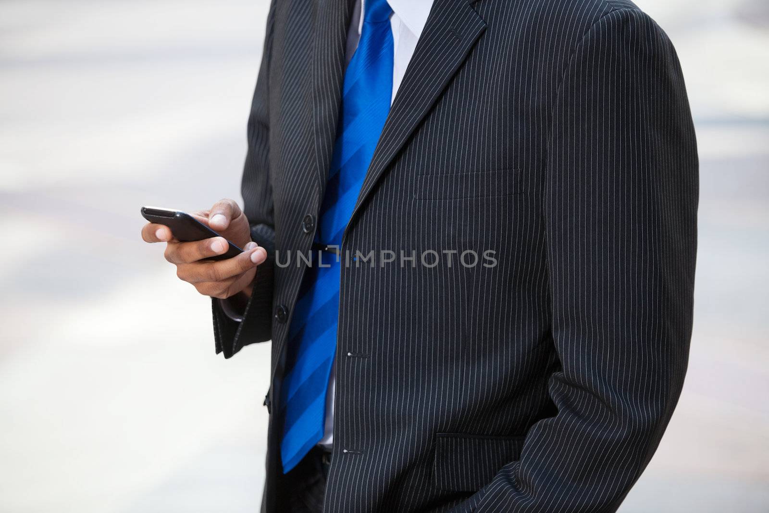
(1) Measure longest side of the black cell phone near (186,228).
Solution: approximately 107 mm
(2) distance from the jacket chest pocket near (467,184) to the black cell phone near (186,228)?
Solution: approximately 285 mm
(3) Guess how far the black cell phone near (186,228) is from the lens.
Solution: approximately 1022 mm
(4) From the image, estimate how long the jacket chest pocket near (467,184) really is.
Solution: approximately 98 mm
